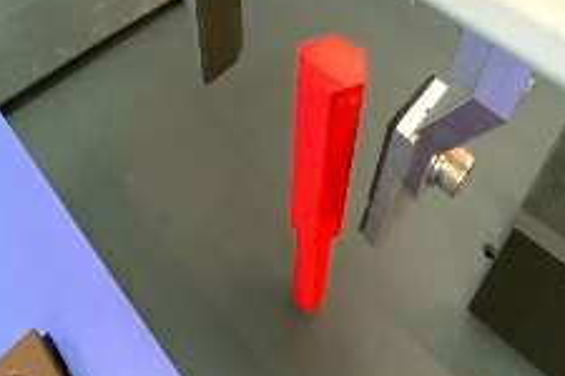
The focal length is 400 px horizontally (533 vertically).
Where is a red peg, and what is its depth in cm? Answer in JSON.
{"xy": [332, 73], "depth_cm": 11.2}
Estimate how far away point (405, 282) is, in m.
0.194
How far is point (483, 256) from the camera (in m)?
0.201
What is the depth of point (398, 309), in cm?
18.7
